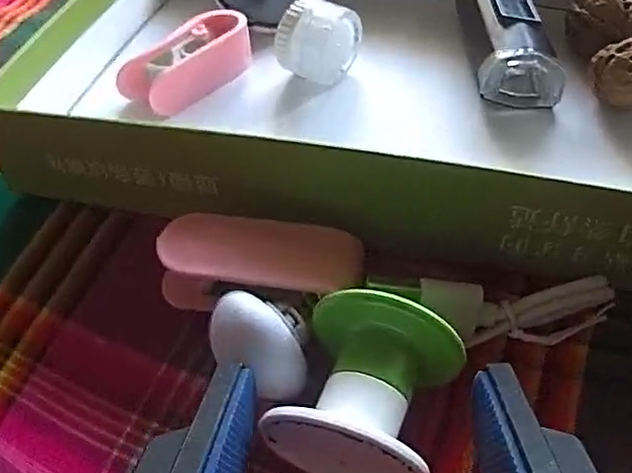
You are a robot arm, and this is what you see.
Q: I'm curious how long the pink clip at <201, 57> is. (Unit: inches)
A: 1.9
